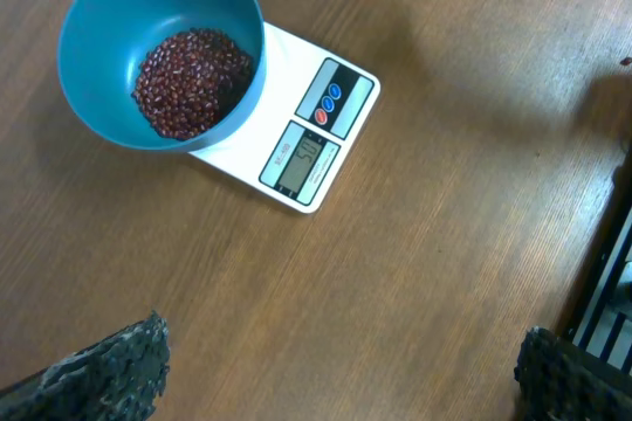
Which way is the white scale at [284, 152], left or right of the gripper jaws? left
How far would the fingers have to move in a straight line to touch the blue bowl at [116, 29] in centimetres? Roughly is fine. 37
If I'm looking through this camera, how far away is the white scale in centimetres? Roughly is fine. 36
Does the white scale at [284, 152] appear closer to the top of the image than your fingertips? yes
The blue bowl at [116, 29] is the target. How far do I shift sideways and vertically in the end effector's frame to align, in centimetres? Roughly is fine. 21 left, 7 up
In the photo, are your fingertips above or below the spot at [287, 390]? above
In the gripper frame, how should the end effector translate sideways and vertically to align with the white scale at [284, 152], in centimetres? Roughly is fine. 6 left, 4 down
